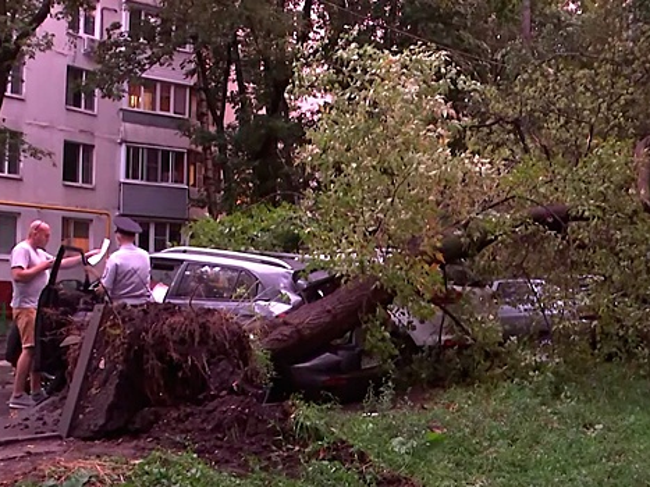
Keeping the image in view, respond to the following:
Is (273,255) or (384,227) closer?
(384,227)

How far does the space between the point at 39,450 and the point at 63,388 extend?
1891 millimetres

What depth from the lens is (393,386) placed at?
35.6 ft

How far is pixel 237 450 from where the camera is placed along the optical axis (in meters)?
7.33

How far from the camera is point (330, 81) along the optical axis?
1110 centimetres

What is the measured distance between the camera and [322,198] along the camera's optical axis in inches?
420

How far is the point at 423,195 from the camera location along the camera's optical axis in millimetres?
10305

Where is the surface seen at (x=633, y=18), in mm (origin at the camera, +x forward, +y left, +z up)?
(13745, -3987, 2900)

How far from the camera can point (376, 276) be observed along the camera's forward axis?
10462mm

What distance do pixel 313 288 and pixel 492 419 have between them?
2843 mm

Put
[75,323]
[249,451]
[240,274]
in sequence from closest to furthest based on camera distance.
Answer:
1. [249,451]
2. [75,323]
3. [240,274]

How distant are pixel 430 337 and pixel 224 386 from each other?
4147 mm

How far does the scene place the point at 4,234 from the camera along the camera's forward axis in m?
35.0

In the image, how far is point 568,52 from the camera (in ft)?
53.7

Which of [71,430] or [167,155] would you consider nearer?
[71,430]

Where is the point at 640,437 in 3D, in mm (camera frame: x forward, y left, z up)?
(8636, -2562, -1574)

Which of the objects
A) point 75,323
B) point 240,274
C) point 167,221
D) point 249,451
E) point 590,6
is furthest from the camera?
point 167,221

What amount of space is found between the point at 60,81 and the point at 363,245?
2847 centimetres

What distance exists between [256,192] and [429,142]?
18626 millimetres

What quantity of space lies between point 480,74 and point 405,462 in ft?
45.3

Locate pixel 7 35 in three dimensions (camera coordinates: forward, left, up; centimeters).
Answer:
(2231, 658, 431)

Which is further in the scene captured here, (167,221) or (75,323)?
(167,221)

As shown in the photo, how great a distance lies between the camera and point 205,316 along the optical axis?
8369 millimetres
